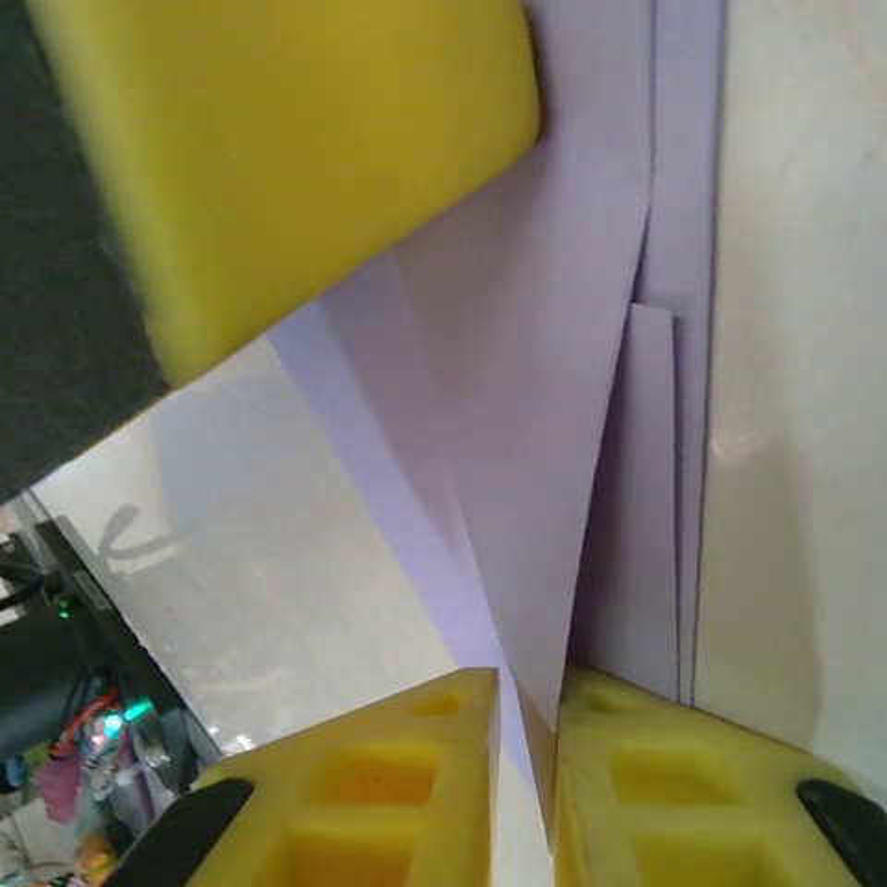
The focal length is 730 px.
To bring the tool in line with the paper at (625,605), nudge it right.
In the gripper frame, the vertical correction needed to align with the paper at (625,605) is 21 millimeters up.
